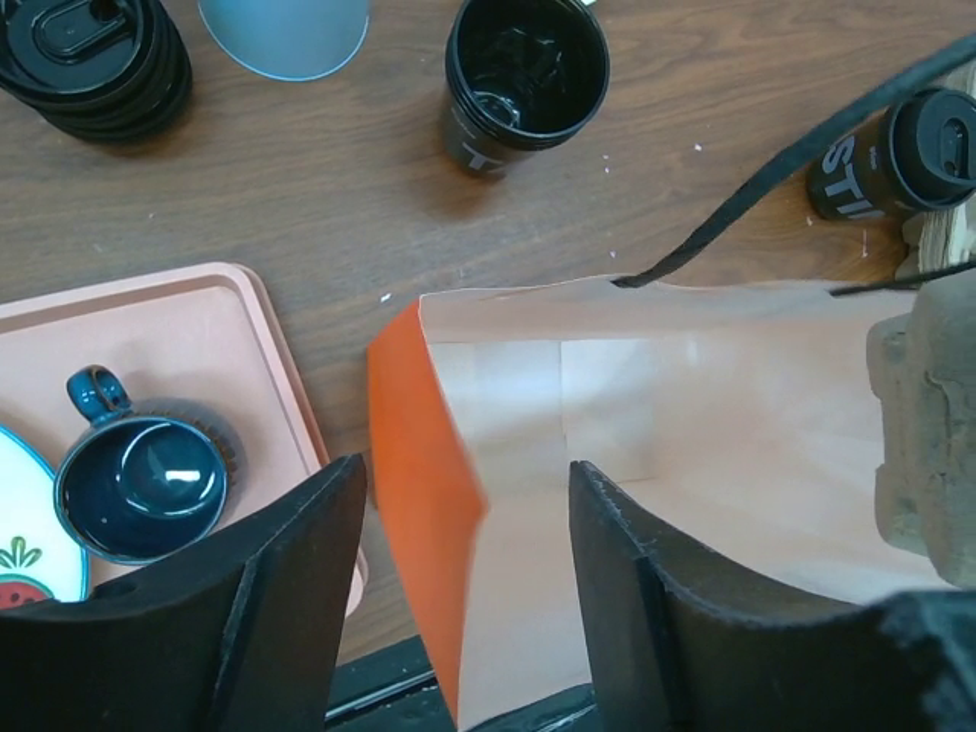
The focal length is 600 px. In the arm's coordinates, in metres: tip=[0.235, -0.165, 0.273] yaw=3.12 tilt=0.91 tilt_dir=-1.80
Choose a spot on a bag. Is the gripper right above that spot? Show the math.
Bag: at (551, 382)
Spot straight below the gripper: (379, 421)
Error right in the image ≈ 0.113 m
Error up in the image ≈ 0.026 m
Image right, in the arm's axes = (cos(yaw), sin(yaw)) = (cos(3.12), sin(3.12)) = (-1.000, 0.022)
Image up, in the arm's axes = (-sin(yaw), cos(yaw)) = (-0.022, -1.000)
Move = error right × image right + error up × image up = 0.113 × (-1.000, 0.022) + 0.026 × (-0.022, -1.000) = (-0.114, -0.024) m
Target = tip + move = (0.235, -0.165) + (-0.114, -0.024) = (0.121, -0.189) m
Length of the move = √((-0.114)² + (-0.024)²) = 0.116 m
Lined up (within 0.02 m)? 0.116 ≥ 0.02, so no
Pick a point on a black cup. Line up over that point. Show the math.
Black cup: at (526, 64)
Spot straight below the gripper: (379, 421)
Error right in the image ≈ 0.085 m
Error up in the image ≈ 0.229 m
Image right, in the arm's axes = (cos(yaw), sin(yaw)) = (cos(3.12), sin(3.12)) = (-1.000, 0.022)
Image up, in the arm's axes = (-sin(yaw), cos(yaw)) = (-0.022, -1.000)
Move = error right × image right + error up × image up = 0.085 × (-1.000, 0.022) + 0.229 × (-0.022, -1.000) = (-0.090, -0.227) m
Target = tip + move = (0.235, -0.165) + (-0.090, -0.227) = (0.145, -0.392) m
Length of the move = √((-0.090)² + (-0.227)²) = 0.244 m
Lined up before the move (within 0.02 m)? 0.244 ≥ 0.02, so no
